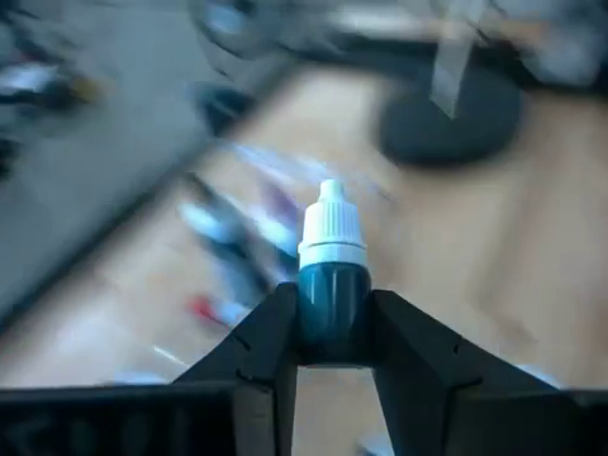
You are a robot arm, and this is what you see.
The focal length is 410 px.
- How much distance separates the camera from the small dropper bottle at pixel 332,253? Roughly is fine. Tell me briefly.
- The distance from the camera to the small dropper bottle at pixel 332,253 is 10 centimeters.
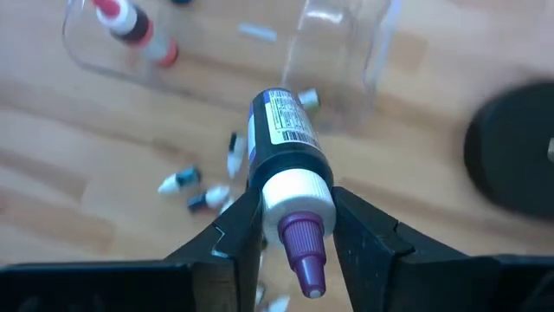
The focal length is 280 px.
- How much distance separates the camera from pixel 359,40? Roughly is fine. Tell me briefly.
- The distance from the camera to pixel 359,40 is 32 centimeters.
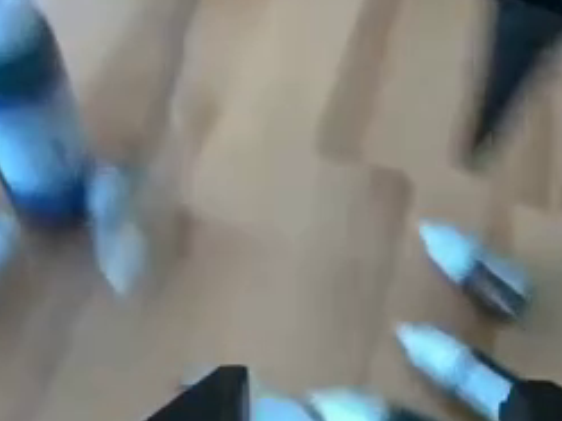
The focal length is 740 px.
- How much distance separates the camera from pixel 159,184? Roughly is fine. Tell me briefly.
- The distance from the camera to pixel 159,184 is 30 centimeters.
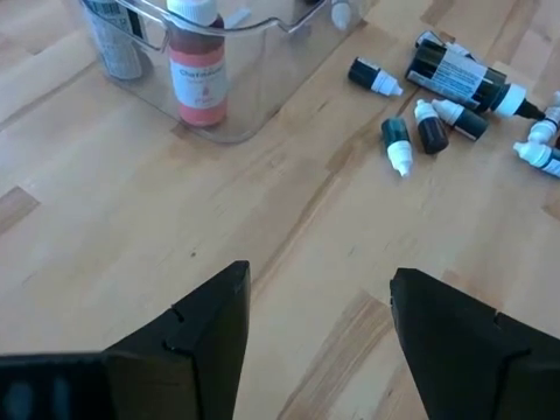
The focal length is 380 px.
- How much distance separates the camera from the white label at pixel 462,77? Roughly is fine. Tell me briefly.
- The distance from the camera to the white label at pixel 462,77 is 30 centimeters.
